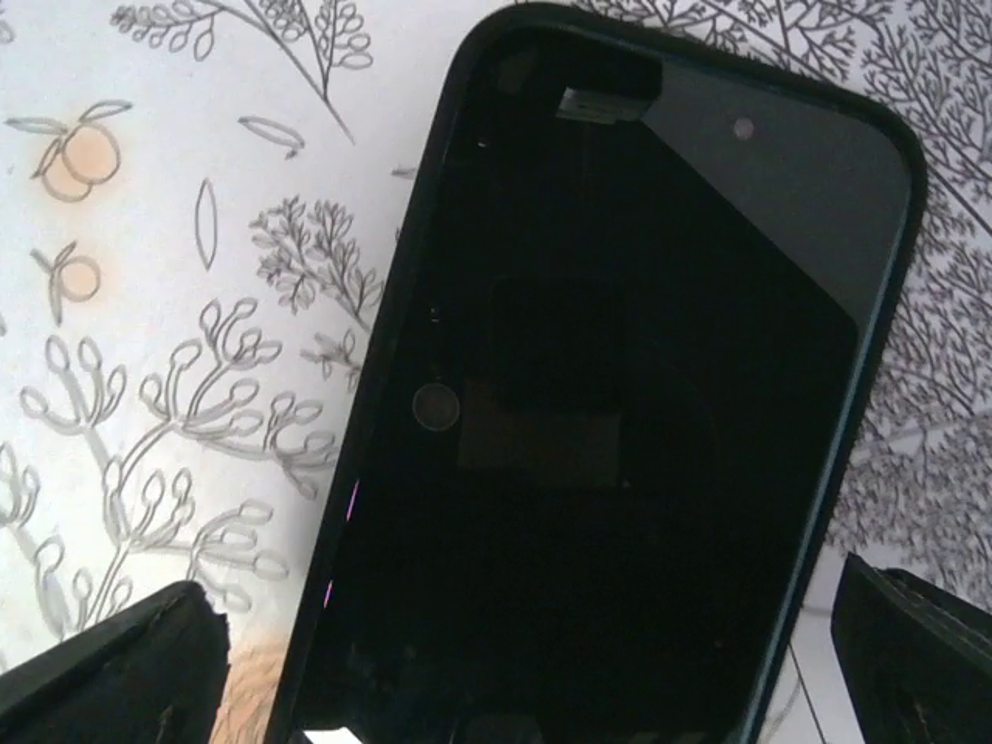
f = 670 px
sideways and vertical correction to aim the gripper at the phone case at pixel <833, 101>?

right: 0.045 m and up: 0.066 m

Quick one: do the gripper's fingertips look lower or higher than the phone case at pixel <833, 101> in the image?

lower

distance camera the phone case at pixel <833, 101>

0.104 m

